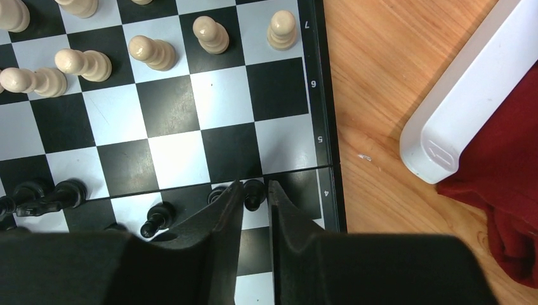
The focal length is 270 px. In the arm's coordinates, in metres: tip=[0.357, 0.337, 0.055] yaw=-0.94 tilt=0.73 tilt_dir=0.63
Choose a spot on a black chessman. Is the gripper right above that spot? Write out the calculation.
Black chessman: pixel (161, 213)
Where the gripper would land: (256, 181)
Error right in the picture ≈ -0.056 m
Error up in the picture ≈ -0.019 m
Picture right, in the arm's axes = (cos(yaw), sin(yaw)) = (cos(-0.94), sin(-0.94)) = (0.590, -0.808)
Picture up, in the arm's axes = (-sin(yaw), cos(yaw)) = (0.808, 0.590)
Move = error right · picture right + error up · picture up = -0.056 · (0.590, -0.808) + (-0.019) · (0.808, 0.590) = (-0.048, 0.034) m
Target = tip + move = (0.357, 0.337) + (-0.048, 0.034) = (0.309, 0.371) m
Length of the move = √((-0.048)² + 0.034²) = 0.059 m
Lined up (within 0.02 m)? 0.059 ≥ 0.02, so no
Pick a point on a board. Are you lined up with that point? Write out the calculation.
Board: pixel (151, 133)
Where the gripper would land: (256, 181)
Error right in the picture ≈ -0.061 m
Error up in the picture ≈ 0.027 m
Picture right, in the arm's axes = (cos(yaw), sin(yaw)) = (cos(-0.94), sin(-0.94)) = (0.590, -0.808)
Picture up, in the arm's axes = (-sin(yaw), cos(yaw)) = (0.808, 0.590)
Move = error right · picture right + error up · picture up = -0.061 · (0.590, -0.808) + 0.027 · (0.808, 0.590) = (-0.014, 0.065) m
Target = tip + move = (0.357, 0.337) + (-0.014, 0.065) = (0.343, 0.402) m
Length of the move = √((-0.014)² + 0.065²) = 0.066 m
Lined up (within 0.02 m)? 0.066 ≥ 0.02, so no
